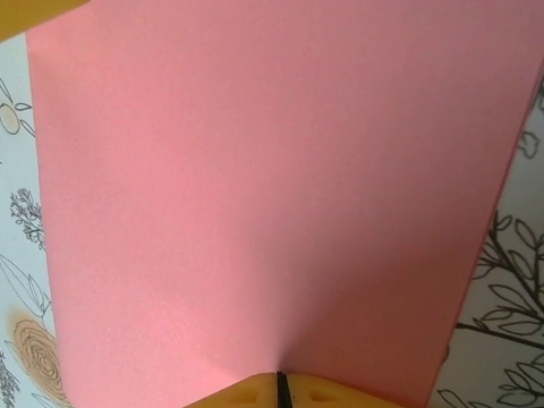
distance from camera to the spot at (68, 107)?

3.9 in

Find the distance between the spot at (68, 107) and the spot at (77, 316).

2.5 in

distance from camera to the spot at (102, 192)?

4.0 in

Determine the distance from the spot at (27, 14) to the spot at (102, 192).

1.7 in

how far away is the spot at (77, 316) from the camera in this shot

5.1 in

Report the depth value at the spot at (393, 272).

2.7 in

Estimate the distance that separates the spot at (330, 74) and the spot at (215, 406).

2.2 in

Along the viewing direction, how far away is the spot at (330, 74)?

2.5 in

